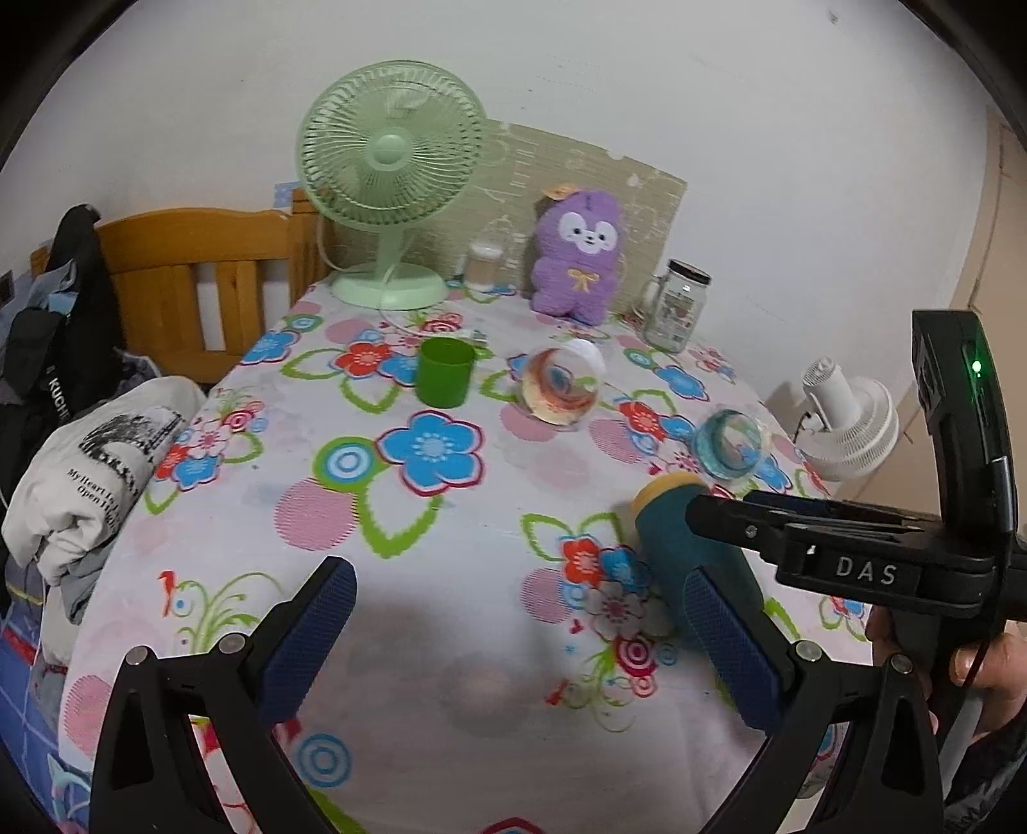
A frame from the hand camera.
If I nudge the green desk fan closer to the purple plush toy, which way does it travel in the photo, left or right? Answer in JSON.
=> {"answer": "right"}
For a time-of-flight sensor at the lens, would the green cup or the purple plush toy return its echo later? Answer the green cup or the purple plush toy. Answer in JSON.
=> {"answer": "the purple plush toy"}
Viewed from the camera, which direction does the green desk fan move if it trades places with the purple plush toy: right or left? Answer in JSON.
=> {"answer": "right"}
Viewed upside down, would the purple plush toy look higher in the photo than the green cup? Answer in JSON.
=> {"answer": "no"}
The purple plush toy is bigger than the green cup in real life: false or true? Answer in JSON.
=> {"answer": "true"}
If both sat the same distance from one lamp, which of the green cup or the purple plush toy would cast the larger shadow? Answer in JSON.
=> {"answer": "the purple plush toy"}
